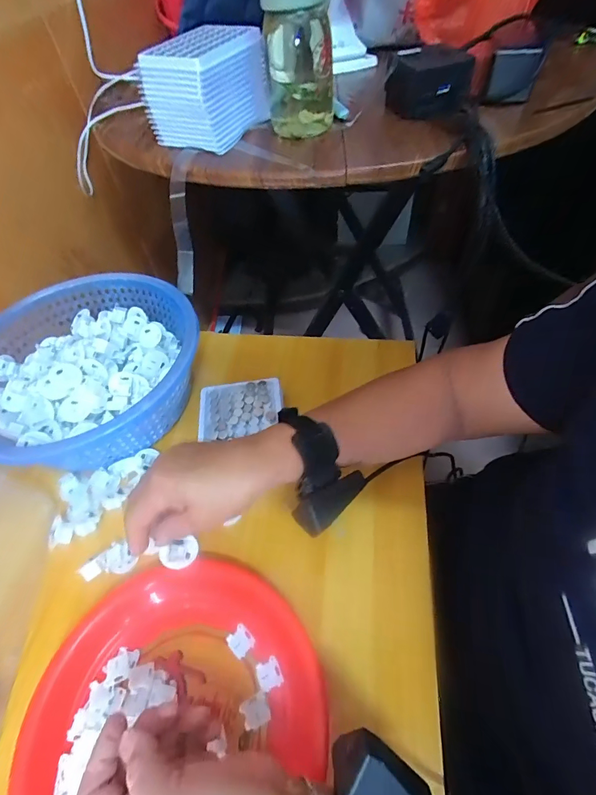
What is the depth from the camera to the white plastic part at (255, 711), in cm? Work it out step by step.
Edges: (250, 697), (261, 727)
Real size across the view ≈ 2.6 cm
Size in the image = √((261 - 250)² + (727 - 697)²) = 32 px
Focal length ≈ 380 px
Distance = focal length · real size / size in the image = 380 · 2.6 / 32 = 30.9 cm
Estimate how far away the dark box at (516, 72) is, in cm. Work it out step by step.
Edges: (481, 101), (544, 48)
Real size across the view ≈ 9.3 cm
Size in the image = √((544 - 481)² + (101 - 48)²) = 82 px
Distance = focal length · real size / size in the image = 380 · 9.3 / 82 = 43.1 cm
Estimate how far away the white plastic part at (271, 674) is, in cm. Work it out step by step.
Edges: (261, 662), (275, 689)
Real size across the view ≈ 2.5 cm
Size in the image = √((275 - 261)² + (689 - 662)²) = 30 px
Distance = focal length · real size / size in the image = 380 · 2.5 / 30 = 31.7 cm
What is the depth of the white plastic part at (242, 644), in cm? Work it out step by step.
Edges: (228, 634), (248, 653)
Real size across the view ≈ 2.4 cm
Size in the image = √((248 - 228)² + (653 - 634)²) = 28 px
Distance = focal length · real size / size in the image = 380 · 2.4 / 28 = 32.6 cm
